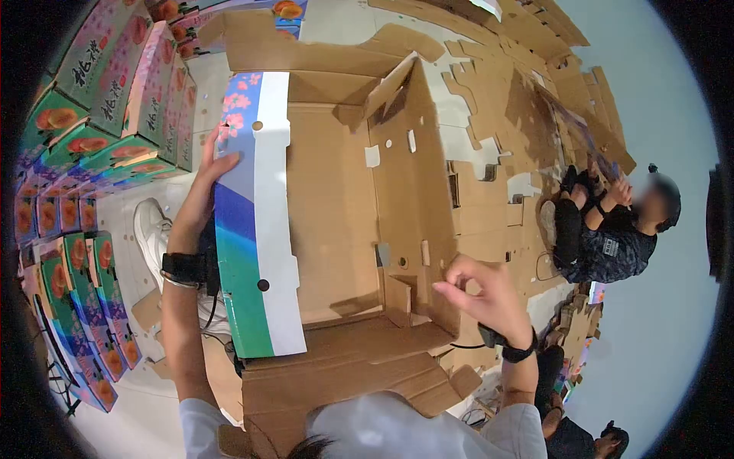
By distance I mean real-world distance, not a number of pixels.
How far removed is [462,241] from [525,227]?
396 millimetres

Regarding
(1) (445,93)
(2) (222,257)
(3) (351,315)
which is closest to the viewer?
(2) (222,257)

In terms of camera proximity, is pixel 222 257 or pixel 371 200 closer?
pixel 222 257

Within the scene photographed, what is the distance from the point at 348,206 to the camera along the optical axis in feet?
1.281

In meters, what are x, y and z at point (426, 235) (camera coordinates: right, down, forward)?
(0.089, 0.018, 0.352)

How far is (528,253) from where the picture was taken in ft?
2.776

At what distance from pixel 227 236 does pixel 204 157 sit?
0.356 feet

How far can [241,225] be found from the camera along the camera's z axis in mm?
246

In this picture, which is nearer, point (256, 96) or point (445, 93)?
point (256, 96)

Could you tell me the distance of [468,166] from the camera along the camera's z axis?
0.669 meters

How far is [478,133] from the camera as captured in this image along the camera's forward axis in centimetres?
74.0

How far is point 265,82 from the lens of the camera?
0.263 m

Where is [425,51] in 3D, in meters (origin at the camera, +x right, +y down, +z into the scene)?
(0.077, -0.231, 0.246)

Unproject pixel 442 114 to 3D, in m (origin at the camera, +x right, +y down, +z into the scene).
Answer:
(0.242, -0.357, 0.679)

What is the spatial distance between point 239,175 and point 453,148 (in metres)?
0.637

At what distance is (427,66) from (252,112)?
66.8cm

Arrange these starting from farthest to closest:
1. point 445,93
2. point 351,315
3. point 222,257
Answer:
point 445,93, point 351,315, point 222,257

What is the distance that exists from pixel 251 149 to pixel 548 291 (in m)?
1.525

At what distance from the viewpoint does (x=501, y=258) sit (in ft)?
2.454

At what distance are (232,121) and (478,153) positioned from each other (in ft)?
2.483

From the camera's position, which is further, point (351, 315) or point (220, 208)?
point (351, 315)

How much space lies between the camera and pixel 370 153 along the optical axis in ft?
1.337

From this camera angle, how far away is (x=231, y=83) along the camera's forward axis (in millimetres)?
247
